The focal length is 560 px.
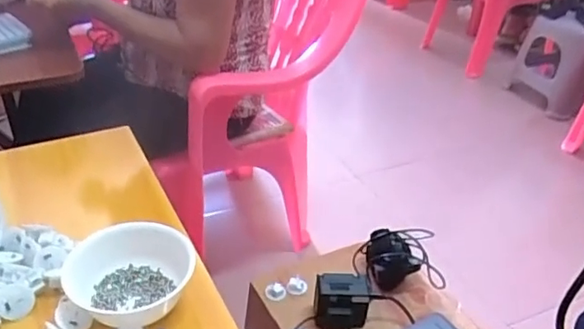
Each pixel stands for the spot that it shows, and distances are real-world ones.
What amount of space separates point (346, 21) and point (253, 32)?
0.596 feet

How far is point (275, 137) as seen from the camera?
3.716 feet

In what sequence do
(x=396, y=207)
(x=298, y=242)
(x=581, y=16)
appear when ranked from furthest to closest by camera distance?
(x=581, y=16) → (x=396, y=207) → (x=298, y=242)

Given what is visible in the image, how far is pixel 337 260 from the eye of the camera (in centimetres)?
97.3

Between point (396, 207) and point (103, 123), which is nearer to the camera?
point (103, 123)

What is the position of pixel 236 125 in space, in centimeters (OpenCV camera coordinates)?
(-10.4, -7.3, 105.1)

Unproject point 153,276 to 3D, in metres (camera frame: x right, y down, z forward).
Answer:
(-0.135, 0.109, 0.535)

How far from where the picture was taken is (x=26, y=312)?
50.4cm

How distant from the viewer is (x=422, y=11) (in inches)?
107.68

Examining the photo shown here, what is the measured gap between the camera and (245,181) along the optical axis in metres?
1.529

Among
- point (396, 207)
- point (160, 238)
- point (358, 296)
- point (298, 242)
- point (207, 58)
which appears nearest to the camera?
point (160, 238)

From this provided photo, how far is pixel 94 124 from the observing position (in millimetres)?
1050

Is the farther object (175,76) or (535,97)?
(535,97)

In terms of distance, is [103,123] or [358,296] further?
[103,123]

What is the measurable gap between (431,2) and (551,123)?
114.1 centimetres

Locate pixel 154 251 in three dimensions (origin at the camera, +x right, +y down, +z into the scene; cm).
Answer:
(-13.4, 8.5, 53.7)

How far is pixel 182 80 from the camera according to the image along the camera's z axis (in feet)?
3.330

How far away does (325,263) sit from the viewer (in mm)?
963

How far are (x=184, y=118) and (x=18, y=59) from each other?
0.290 m

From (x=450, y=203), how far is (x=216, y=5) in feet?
3.595

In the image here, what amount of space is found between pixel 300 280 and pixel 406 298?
171 millimetres

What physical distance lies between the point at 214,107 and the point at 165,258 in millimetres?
432

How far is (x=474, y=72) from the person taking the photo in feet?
6.983
